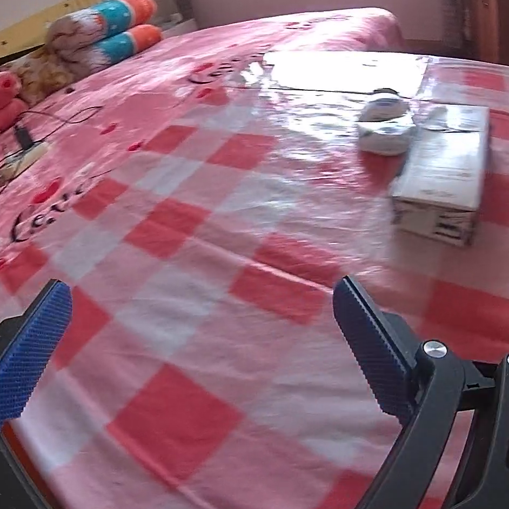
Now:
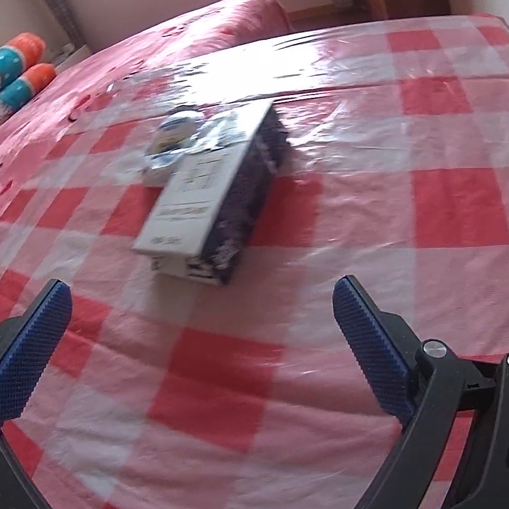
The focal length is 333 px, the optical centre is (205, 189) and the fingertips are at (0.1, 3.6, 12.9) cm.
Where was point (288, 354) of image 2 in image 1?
out of view
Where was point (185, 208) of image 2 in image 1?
[445, 171]
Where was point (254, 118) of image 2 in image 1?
[481, 116]
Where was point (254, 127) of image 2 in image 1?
[484, 123]
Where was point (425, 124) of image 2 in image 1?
out of view
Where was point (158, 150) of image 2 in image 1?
[372, 120]
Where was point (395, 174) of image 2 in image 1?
out of view
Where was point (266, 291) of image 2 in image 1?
[498, 257]
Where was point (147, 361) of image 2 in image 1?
[402, 308]
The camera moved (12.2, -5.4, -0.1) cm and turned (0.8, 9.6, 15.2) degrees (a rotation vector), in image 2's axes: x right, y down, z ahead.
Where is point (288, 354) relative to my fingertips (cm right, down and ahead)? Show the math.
Same point in image 1: out of view, so can't triangulate
Estimated depth ≈ 13.6 cm
Right of the camera ≈ 3.8 cm
Down from the camera ≈ 7.5 cm
Offset = (right, down, depth) − fingertips = (3.8, 7.5, 13.6) − (0.1, 3.6, 12.9) = (3.7, 3.9, 0.7) cm
Between the fingers? no
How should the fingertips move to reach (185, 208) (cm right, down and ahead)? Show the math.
Same point in image 1: (445, 171)
Lens distortion: too large to triangulate
Estimated depth ≈ 19.0 cm
Right of the camera = (x − centre x) × depth / focal length = (185 − 205) × 19.0 / 333 = -1.1 cm
Down from the camera = (y − centre y) × depth / focal length = (208 − 189) × 19.0 / 333 = 1.1 cm
Offset = (right, down, depth) − fingertips = (-1.1, 1.1, 19.0) − (0.1, 3.6, 12.9) = (-1.2, -2.5, 6.1) cm
Between the fingers? no
